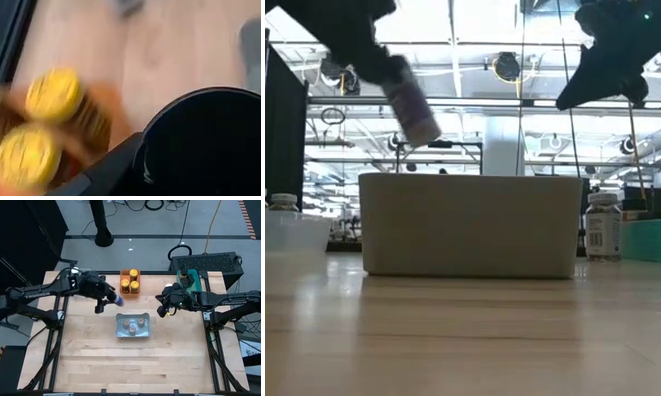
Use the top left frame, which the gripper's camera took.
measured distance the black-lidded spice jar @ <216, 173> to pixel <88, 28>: 0.42 metres
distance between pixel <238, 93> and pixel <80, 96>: 0.22 metres
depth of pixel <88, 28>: 0.47 metres
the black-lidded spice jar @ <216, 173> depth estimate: 0.08 metres
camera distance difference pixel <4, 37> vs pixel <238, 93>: 0.41 metres
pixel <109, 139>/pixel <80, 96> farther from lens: pixel <109, 139>
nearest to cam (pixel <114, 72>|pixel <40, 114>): pixel <40, 114>
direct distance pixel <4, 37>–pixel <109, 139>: 0.25 metres
